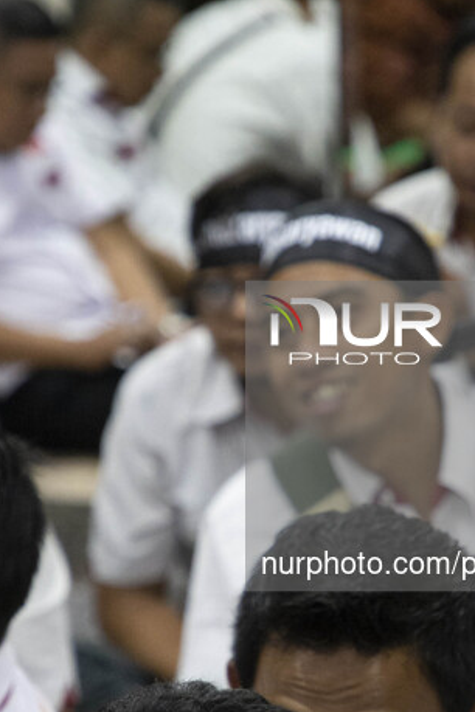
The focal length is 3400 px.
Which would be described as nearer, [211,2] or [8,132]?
[8,132]

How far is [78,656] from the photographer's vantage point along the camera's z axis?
517 centimetres

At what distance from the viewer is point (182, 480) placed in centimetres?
566

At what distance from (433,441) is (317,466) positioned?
17.1 inches

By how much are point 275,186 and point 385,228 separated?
2.08 meters

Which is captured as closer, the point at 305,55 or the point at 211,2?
the point at 305,55

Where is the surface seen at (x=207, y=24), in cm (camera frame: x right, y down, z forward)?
(-9, -100, 1029)

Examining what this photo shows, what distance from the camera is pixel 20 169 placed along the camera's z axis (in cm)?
813

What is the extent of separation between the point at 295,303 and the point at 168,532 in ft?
9.61

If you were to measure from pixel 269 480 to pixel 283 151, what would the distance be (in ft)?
22.1

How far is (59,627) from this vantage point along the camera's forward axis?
4233 millimetres

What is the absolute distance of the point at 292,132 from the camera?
9.74 m

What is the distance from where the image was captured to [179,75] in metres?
9.90

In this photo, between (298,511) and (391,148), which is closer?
(298,511)

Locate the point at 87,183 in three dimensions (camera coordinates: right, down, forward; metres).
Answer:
(-0.38, -0.43, 8.57)

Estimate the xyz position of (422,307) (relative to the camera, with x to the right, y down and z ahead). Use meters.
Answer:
(0.15, -0.04, 2.78)

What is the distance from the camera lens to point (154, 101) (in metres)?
9.87

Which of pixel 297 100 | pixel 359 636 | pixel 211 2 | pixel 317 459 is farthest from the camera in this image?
pixel 211 2

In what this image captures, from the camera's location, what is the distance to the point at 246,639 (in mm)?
2808

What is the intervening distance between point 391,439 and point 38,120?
15.5ft

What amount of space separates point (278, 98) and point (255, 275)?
429 centimetres

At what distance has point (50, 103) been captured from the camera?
901cm

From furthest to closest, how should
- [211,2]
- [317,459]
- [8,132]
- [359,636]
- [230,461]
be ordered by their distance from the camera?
[211,2] → [8,132] → [230,461] → [317,459] → [359,636]
